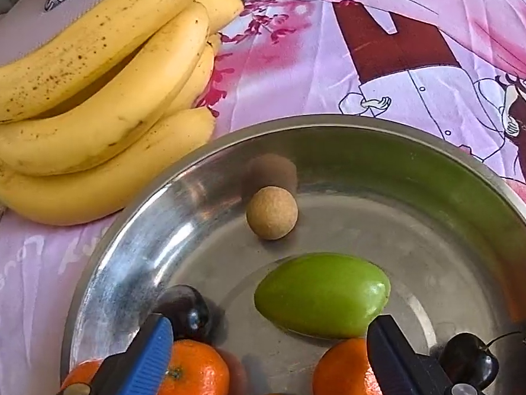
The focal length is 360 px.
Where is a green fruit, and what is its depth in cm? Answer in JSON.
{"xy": [323, 293], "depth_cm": 14.0}
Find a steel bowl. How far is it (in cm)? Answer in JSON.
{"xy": [468, 261], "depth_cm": 15.8}
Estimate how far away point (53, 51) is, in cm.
16.2
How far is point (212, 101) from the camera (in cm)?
25.0
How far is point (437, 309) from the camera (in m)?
0.156
